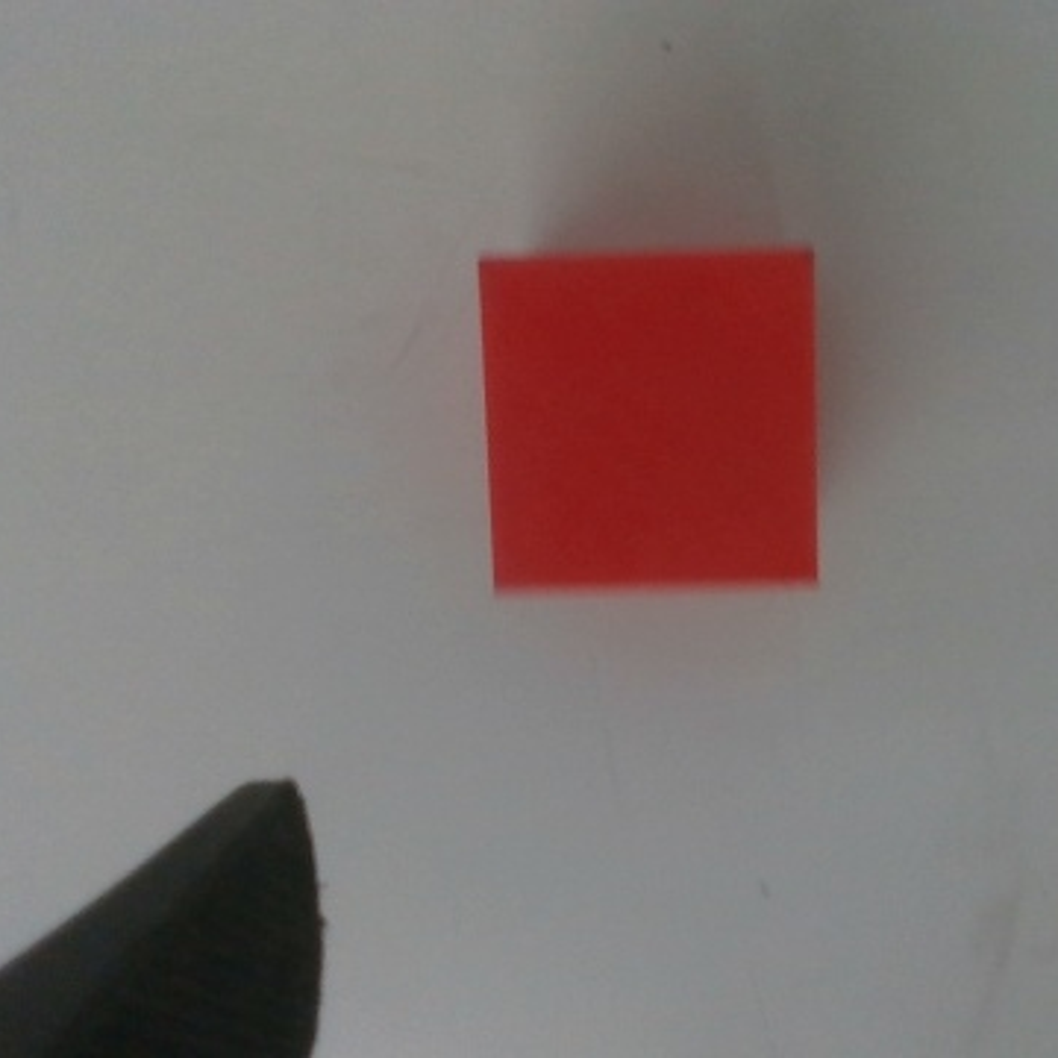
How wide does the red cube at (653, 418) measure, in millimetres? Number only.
47
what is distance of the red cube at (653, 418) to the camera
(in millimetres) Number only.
187
